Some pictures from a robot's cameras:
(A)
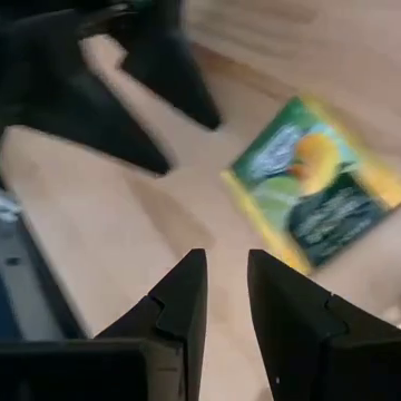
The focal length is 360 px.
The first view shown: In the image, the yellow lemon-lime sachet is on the right.
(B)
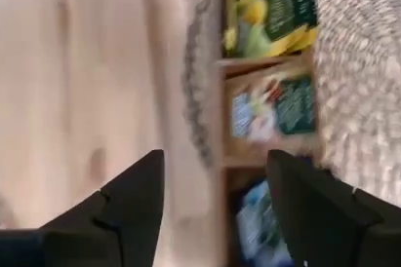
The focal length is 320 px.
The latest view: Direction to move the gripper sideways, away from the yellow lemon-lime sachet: left.
